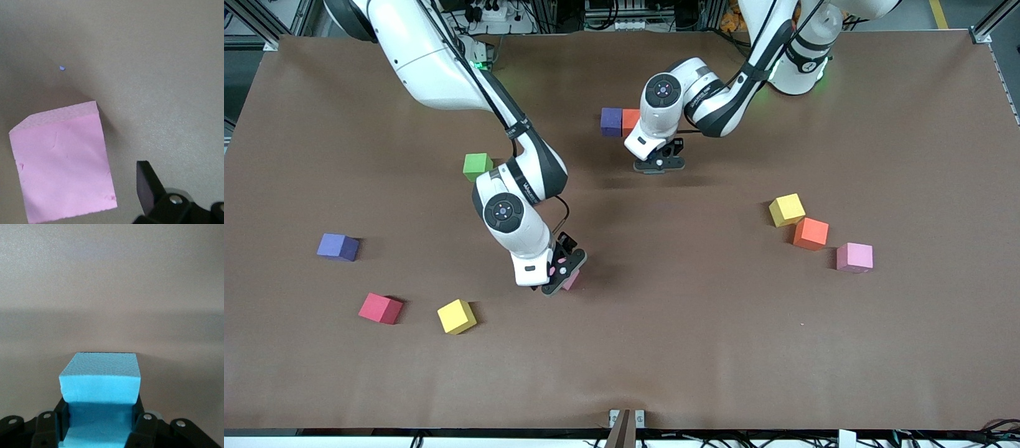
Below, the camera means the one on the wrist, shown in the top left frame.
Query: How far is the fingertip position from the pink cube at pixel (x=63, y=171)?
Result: 13 millimeters.
